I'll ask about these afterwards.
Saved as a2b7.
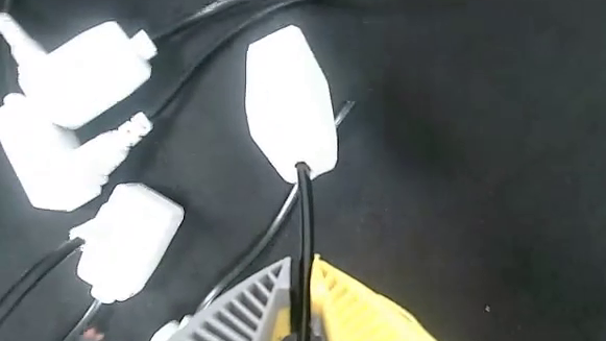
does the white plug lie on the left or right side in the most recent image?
left

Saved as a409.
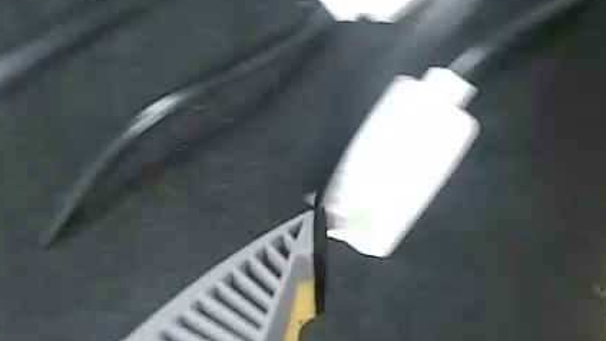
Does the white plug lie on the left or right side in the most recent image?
right

